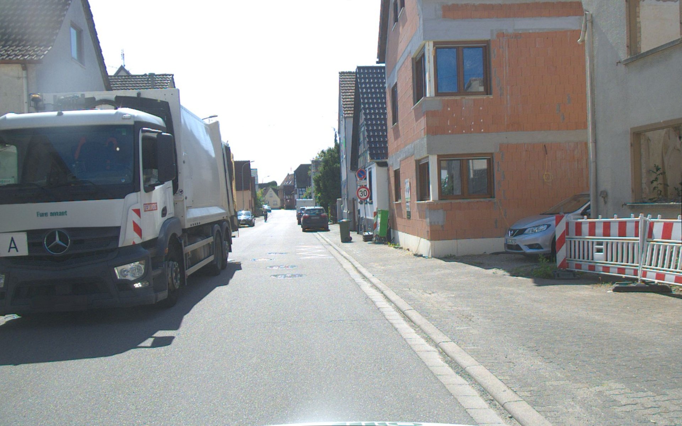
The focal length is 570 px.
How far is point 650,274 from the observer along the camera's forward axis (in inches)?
354

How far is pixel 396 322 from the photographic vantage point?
797cm

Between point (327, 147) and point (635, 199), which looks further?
point (327, 147)

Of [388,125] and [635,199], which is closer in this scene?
[635,199]

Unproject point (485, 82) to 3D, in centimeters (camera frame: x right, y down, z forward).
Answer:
(389, -339, 1602)

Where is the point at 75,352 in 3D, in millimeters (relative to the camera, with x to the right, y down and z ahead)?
(-3051, 1535, 6467)

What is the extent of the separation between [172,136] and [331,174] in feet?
137

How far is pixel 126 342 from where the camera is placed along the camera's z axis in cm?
687

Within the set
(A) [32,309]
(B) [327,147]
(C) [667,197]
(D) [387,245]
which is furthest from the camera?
(B) [327,147]

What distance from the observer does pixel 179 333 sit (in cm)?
732

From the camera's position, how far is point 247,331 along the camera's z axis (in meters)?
7.31

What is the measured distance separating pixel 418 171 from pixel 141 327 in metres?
11.4

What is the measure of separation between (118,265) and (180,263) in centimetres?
135

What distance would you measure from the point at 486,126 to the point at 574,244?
5.91 m

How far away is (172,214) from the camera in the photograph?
9564 millimetres

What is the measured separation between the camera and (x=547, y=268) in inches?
450

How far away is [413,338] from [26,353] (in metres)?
4.48

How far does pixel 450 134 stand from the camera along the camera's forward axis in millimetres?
15794

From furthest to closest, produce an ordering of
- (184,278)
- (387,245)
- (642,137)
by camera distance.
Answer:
(387,245)
(642,137)
(184,278)

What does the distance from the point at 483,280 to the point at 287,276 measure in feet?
14.8

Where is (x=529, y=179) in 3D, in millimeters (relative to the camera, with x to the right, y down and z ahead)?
(5096, -811, 15968)

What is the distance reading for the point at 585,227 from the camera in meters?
10.7

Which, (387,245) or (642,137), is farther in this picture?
(387,245)
